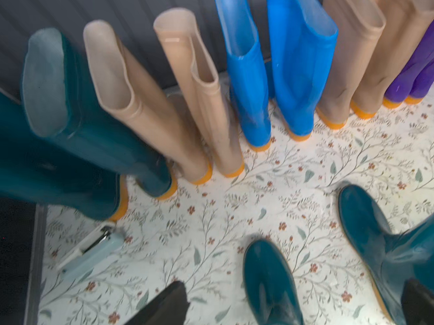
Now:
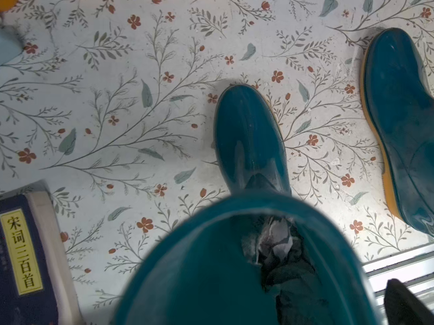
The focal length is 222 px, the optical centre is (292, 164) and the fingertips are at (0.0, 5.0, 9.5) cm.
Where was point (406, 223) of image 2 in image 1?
out of view
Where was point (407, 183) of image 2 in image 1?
[386, 293]
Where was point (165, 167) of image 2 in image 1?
[208, 310]
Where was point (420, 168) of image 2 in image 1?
[388, 281]
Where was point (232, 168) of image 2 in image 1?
[257, 304]
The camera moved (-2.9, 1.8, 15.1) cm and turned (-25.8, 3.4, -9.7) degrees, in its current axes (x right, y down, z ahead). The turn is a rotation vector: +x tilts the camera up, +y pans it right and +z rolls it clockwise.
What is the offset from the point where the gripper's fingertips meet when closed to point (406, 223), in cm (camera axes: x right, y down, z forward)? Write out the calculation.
In image 1: out of view, so can't triangulate
Depth by eye ~ 29.7 cm
Right of the camera ~ 15.3 cm
Down from the camera ~ 7.4 cm
From the fingertips = (right, down, depth) - fingertips = (15.3, 7.4, 29.7) - (0.0, 5.0, 9.5) = (15.3, 2.4, 20.2) cm
Between the fingers? no
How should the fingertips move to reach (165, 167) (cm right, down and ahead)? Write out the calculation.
In image 1: (208, 310)
Lens distortion: small
Without the rotation = (208, 310) rotated by (25.8, -3.4, 9.7) degrees = (194, 181)
Shift in x = 194 - 165 = 29 px
Pixels from centre = 194 - 292 = -98 px
Depth = (focal length * move right - pixels from centre * move ahead) / shift = (222 * (-2.9) - (-98) * 15.1) / 29 = (-643.8 - (-1479.8)) / 29 = 836 / 29 = 28.8 cm
Right of the camera = (x - centre x) * depth / focal length = (165 - 292) * 28.8 / 222 = -16.5 cm
Down from the camera = (y - centre y) * depth / focal length = (167 - 164) * 28.8 / 222 = 0.4 cm
From the fingertips = (right, down, depth) - fingertips = (-16.5, 0.4, 28.8) - (0.0, 5.0, 9.5) = (-16.5, -4.6, 19.3) cm
Between the fingers? no
